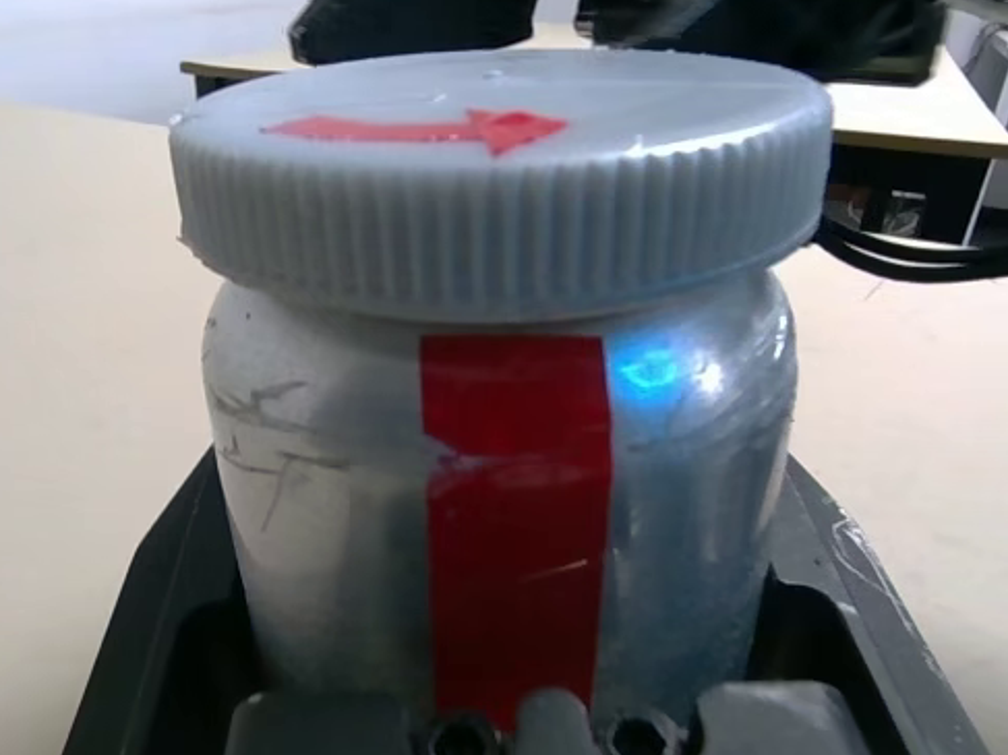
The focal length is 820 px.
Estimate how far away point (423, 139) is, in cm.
6.4
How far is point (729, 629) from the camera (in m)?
0.08
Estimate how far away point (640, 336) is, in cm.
6.6
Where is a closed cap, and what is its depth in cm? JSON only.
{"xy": [499, 180], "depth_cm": 5.8}
